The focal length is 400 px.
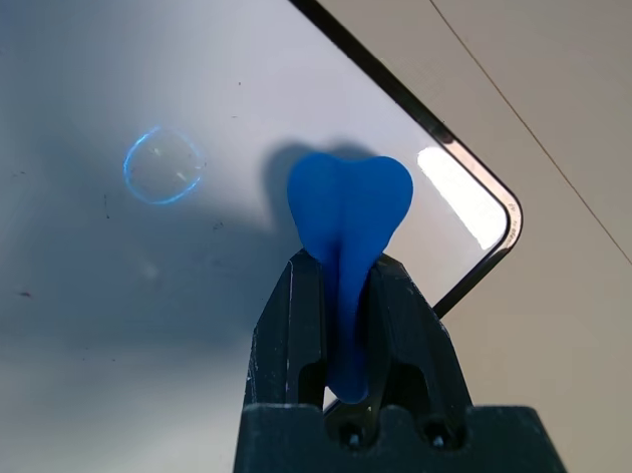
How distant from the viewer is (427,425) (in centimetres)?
6.6

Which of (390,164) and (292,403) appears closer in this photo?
(292,403)

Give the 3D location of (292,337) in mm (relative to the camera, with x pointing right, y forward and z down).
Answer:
(-5, 81, 21)

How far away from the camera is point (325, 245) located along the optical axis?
0.106m

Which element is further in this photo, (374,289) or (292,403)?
(374,289)

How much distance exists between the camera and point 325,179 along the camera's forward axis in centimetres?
10.8

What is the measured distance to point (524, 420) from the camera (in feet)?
0.211

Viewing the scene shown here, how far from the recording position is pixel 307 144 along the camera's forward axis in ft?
0.454

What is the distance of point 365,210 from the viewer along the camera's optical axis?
0.105 m

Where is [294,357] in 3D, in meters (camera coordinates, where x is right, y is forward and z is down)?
(-0.004, 0.077, 0.024)

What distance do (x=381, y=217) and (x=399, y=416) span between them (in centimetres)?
5.4

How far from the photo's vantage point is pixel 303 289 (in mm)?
95

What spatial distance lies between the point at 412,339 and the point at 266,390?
33mm

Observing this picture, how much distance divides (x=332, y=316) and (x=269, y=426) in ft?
0.164

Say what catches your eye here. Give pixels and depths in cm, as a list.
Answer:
- blue eraser [347, 209]: 10.5 cm

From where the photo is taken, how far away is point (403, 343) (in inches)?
3.28

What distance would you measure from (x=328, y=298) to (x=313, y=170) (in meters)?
0.035

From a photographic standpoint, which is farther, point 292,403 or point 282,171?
point 282,171
